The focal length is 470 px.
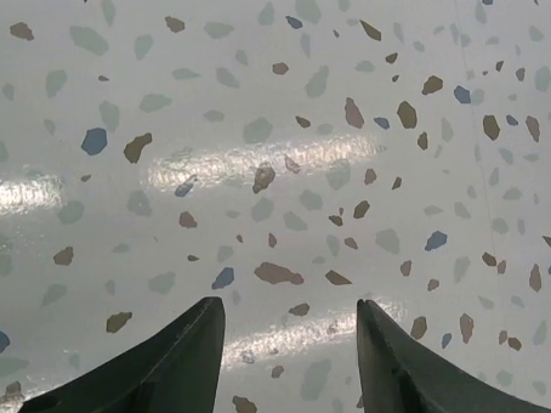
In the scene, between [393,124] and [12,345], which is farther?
[393,124]

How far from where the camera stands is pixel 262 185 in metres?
0.289

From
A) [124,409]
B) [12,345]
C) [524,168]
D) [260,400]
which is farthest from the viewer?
[524,168]

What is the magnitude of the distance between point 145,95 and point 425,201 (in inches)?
7.49

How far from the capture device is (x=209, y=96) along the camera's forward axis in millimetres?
284

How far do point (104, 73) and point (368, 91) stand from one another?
16.0cm

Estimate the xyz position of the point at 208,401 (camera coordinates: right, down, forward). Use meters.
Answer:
(-0.018, 0.052, 0.124)

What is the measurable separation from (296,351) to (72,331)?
12.7 centimetres

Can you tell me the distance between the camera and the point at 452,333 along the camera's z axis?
31.8cm

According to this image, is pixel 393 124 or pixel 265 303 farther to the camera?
pixel 393 124

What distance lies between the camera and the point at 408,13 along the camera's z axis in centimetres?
32.4

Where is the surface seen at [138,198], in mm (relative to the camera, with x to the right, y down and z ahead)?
(-75, -4, 269)

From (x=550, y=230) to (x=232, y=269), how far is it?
0.810 ft

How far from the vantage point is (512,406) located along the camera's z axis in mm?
66

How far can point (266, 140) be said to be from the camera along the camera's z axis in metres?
0.291

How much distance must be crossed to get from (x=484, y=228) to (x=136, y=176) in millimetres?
238

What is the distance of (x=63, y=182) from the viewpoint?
0.853ft

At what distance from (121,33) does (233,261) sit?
0.142 meters

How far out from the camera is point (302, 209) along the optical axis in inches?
11.59

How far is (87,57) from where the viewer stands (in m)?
0.268

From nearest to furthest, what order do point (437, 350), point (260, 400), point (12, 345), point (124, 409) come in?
point (124, 409)
point (12, 345)
point (260, 400)
point (437, 350)

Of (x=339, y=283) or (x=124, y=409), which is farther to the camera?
(x=339, y=283)

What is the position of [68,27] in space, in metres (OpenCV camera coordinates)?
(-0.110, -0.096, 0.266)
